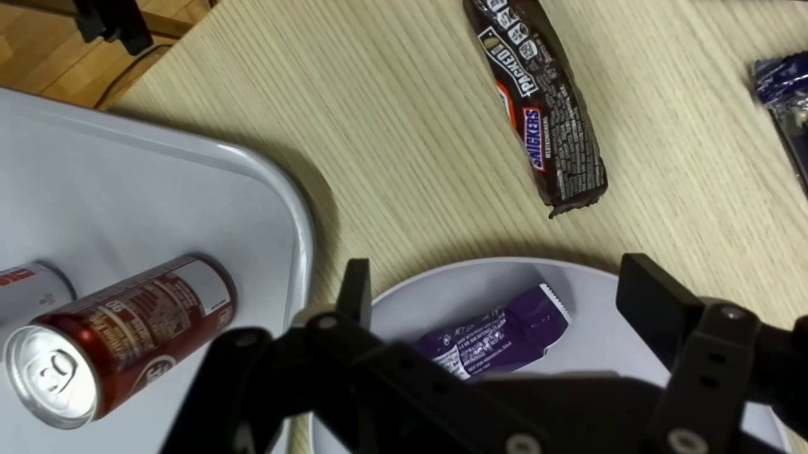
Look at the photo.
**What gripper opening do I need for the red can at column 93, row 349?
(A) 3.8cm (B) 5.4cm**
B

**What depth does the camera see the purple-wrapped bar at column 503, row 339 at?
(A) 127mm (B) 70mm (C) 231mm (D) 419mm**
C

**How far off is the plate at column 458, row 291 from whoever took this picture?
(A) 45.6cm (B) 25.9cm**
B

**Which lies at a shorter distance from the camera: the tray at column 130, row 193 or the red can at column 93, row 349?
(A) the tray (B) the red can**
B

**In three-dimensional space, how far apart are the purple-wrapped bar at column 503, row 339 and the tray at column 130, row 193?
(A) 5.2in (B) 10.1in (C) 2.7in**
B

